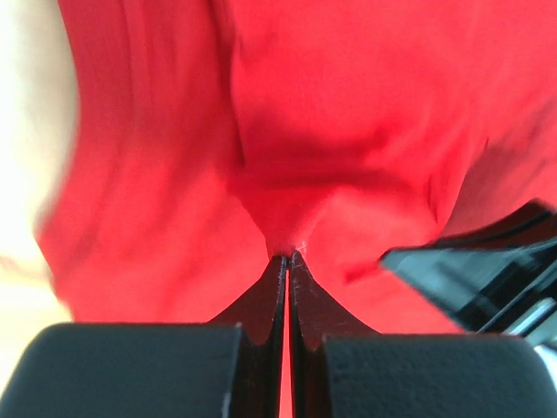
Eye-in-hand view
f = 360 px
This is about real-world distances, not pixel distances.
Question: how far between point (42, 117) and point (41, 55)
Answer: 2.2 centimeters.

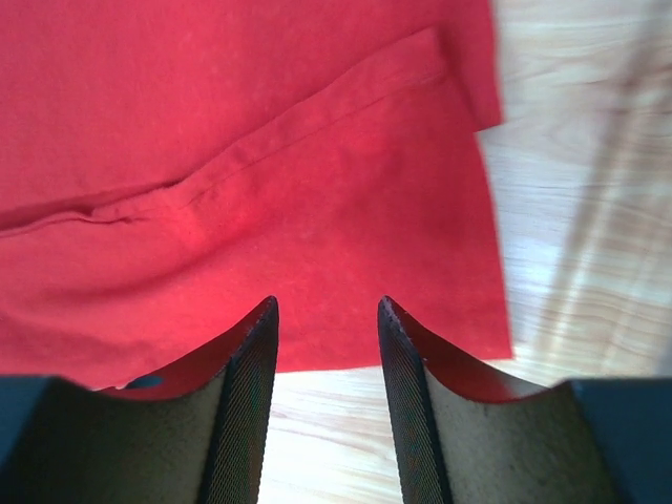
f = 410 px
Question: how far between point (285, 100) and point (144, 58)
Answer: 7.0 centimeters.

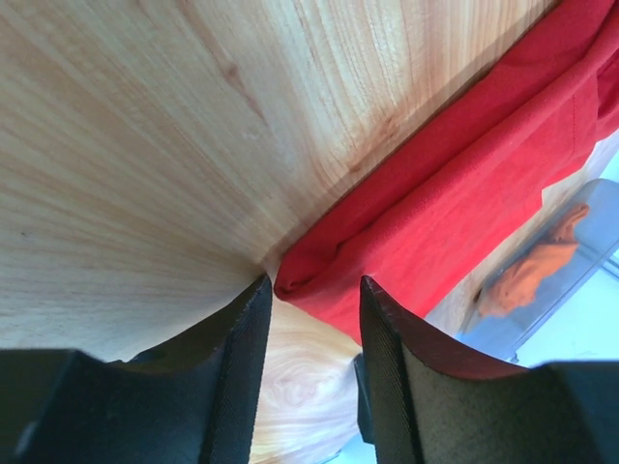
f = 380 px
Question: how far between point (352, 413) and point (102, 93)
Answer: 56.9 centimeters.

